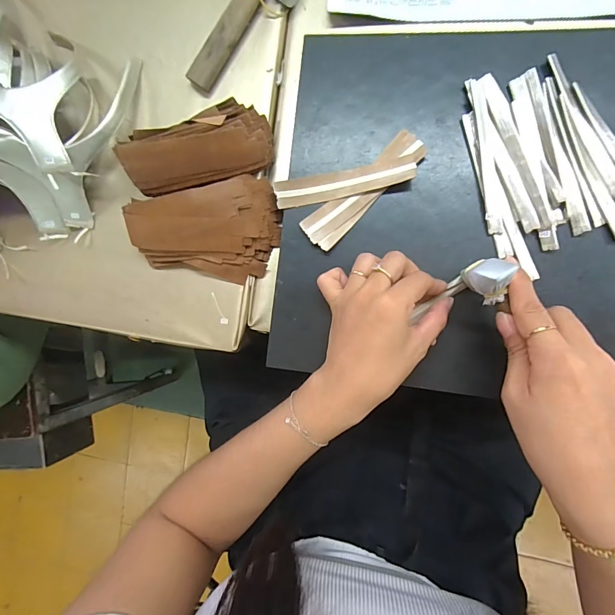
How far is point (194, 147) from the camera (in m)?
0.314
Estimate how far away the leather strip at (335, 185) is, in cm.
31.9
